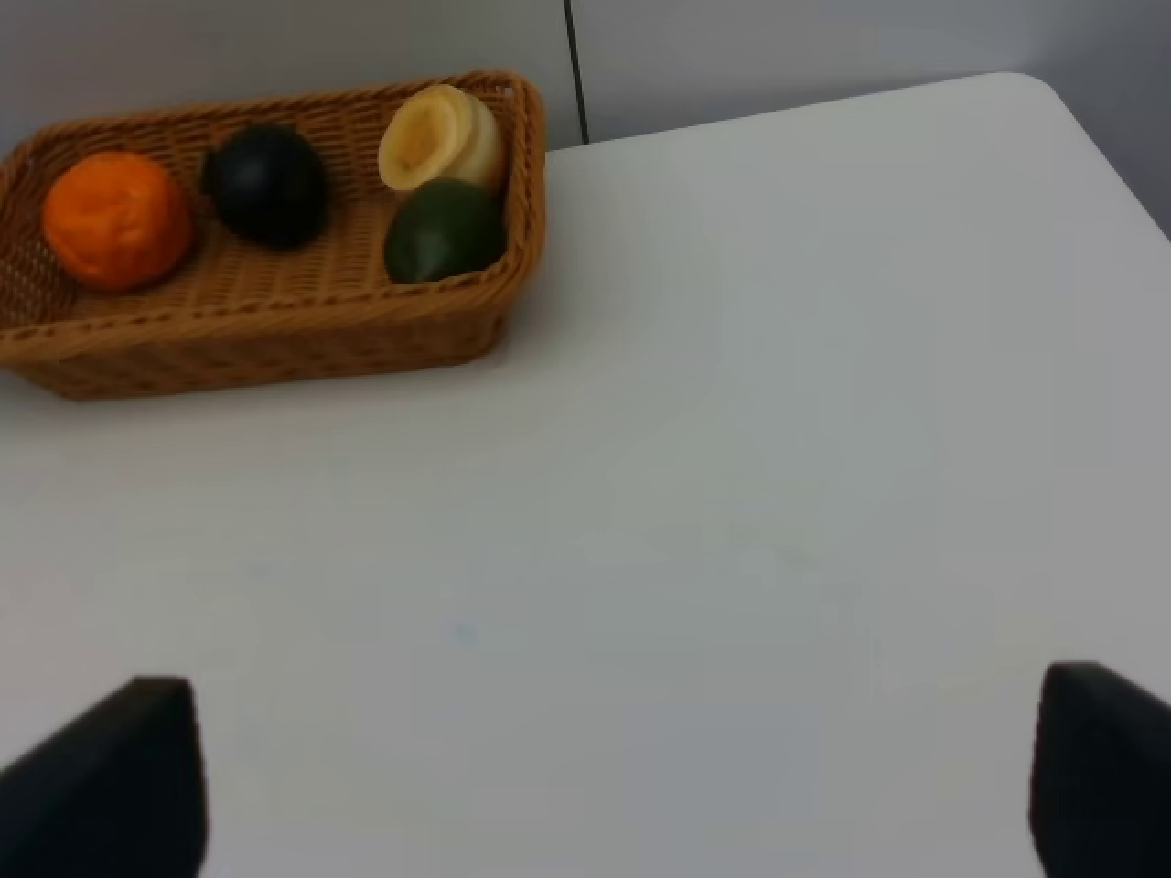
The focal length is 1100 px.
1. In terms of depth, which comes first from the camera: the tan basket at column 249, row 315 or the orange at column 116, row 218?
Comparing the tan basket at column 249, row 315 and the orange at column 116, row 218, the smaller distance from the camera belongs to the tan basket.
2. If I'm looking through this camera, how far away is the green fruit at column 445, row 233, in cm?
From the lens, the green fruit at column 445, row 233 is about 51.9 centimetres away.
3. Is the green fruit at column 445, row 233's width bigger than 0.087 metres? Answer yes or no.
No.
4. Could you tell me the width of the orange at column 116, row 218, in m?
Side to side, the width of the orange at column 116, row 218 is about 0.073 metres.
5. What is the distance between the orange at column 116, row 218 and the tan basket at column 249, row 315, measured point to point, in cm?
The real-world distance between the orange at column 116, row 218 and the tan basket at column 249, row 315 is approximately 13.8 centimetres.
